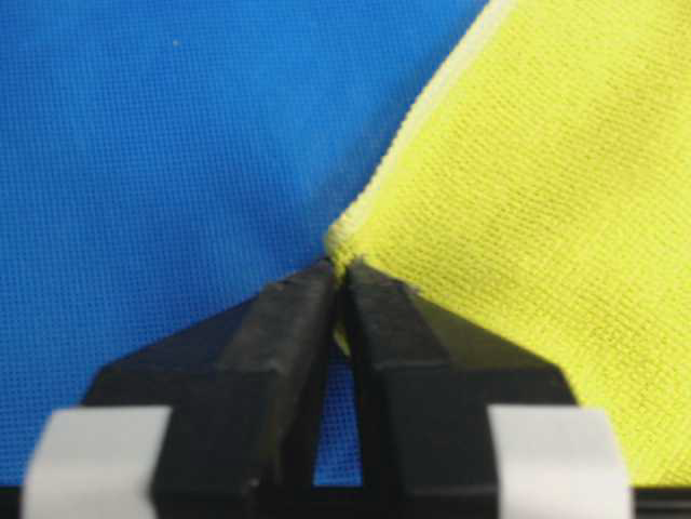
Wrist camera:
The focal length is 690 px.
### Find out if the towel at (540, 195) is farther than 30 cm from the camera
Nope

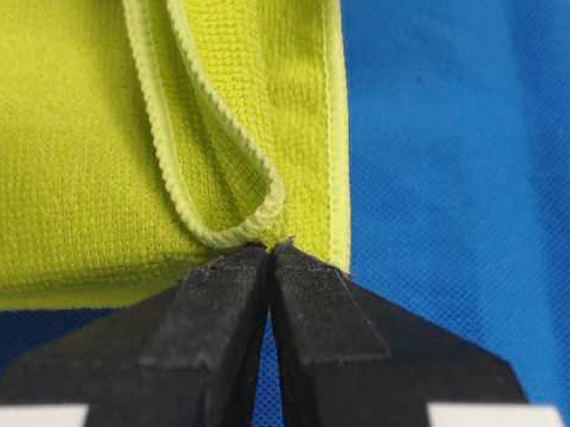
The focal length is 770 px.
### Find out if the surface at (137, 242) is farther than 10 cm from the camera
Yep

